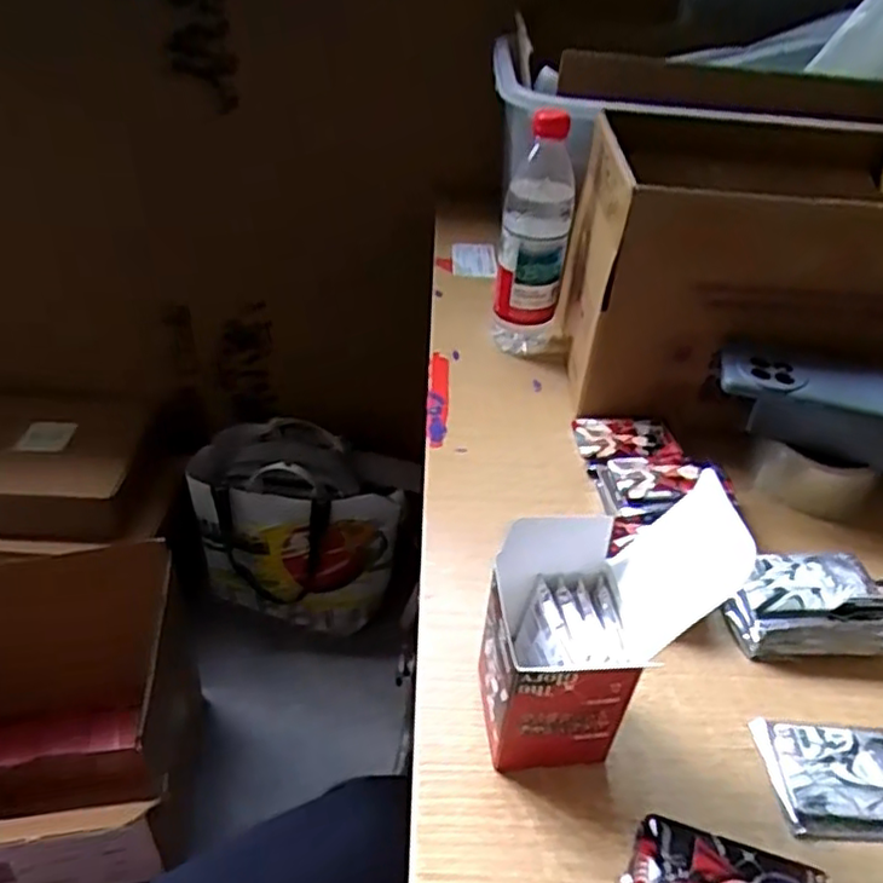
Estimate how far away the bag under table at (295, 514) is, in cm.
117.4
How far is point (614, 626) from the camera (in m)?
0.357
